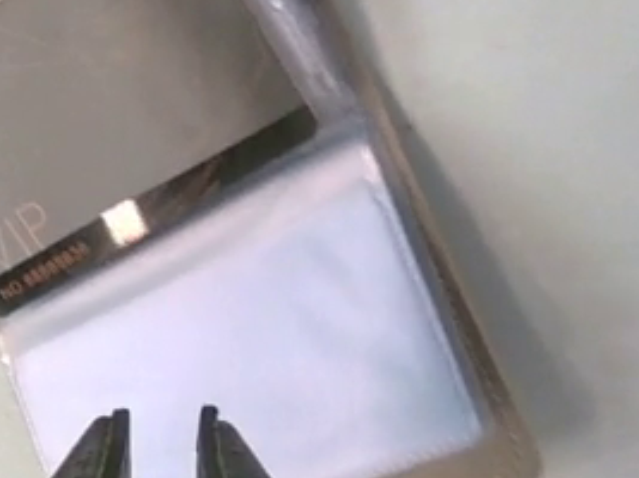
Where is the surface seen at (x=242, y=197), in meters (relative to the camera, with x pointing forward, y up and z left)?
(0.201, 0.008, 0.016)

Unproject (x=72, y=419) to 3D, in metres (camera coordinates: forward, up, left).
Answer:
(0.216, -0.039, 0.054)

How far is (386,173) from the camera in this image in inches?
7.90

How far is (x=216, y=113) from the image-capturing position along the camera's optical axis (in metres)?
0.20

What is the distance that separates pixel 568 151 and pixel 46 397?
0.386 ft

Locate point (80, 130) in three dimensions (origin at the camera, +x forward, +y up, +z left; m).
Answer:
(0.201, 0.021, 0.047)

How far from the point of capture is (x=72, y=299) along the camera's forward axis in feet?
0.71

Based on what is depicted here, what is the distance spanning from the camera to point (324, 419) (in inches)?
7.70

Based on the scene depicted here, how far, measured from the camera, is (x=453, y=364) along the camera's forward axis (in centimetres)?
19.1

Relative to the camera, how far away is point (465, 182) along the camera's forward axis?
0.678ft

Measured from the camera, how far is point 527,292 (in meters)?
0.21

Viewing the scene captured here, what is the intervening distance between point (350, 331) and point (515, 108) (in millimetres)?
52

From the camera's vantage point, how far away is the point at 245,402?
0.20 metres

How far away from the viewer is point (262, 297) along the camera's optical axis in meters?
0.20
